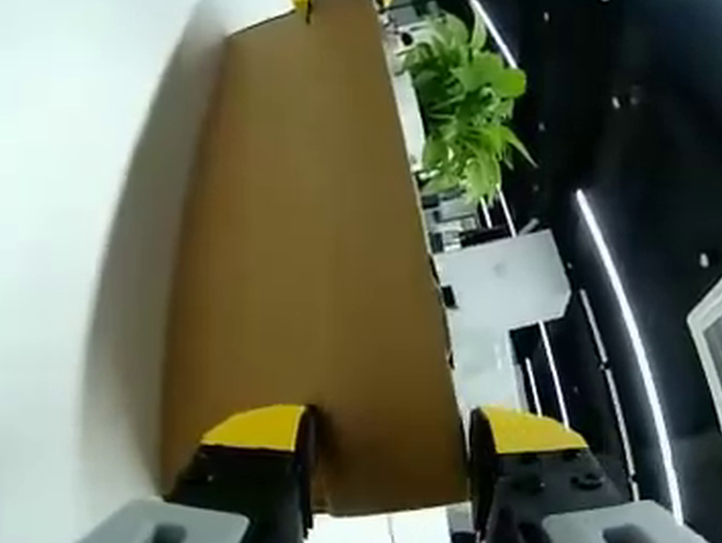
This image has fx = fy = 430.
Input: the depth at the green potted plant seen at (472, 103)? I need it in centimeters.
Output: 70.0 centimeters.
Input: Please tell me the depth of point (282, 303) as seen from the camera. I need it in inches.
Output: 5.8 inches.
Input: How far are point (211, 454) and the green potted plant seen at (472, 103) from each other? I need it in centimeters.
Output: 73.6 centimeters.
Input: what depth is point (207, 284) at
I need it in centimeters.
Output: 16.4 centimeters.
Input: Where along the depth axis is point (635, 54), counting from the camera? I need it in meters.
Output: 2.339 meters.
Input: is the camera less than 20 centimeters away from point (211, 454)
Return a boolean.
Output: True
